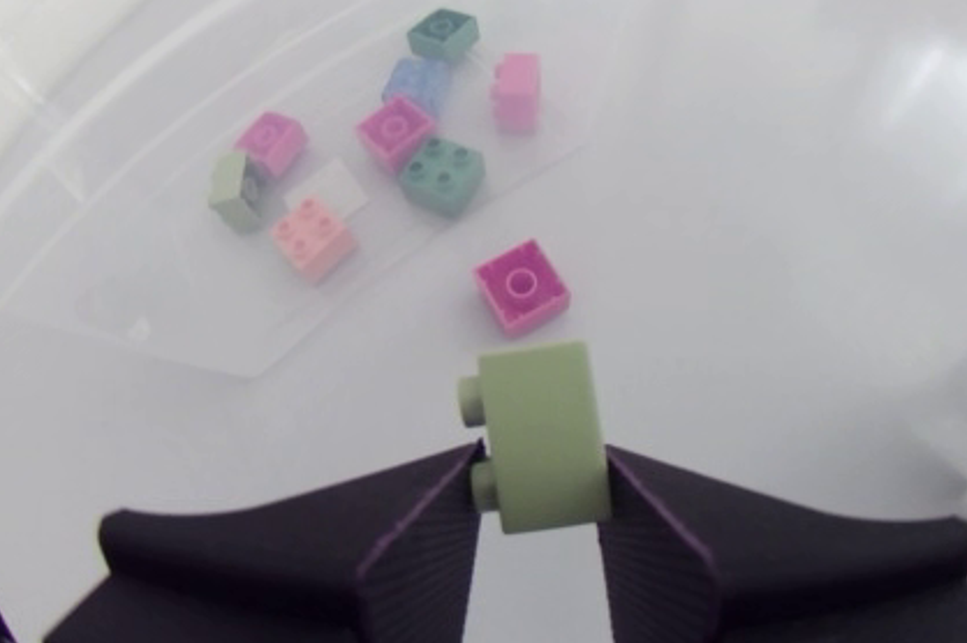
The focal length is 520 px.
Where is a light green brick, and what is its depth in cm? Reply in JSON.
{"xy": [537, 435], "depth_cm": 9.0}
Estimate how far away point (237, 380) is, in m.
0.235
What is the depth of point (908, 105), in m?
0.296
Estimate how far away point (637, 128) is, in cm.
28.0
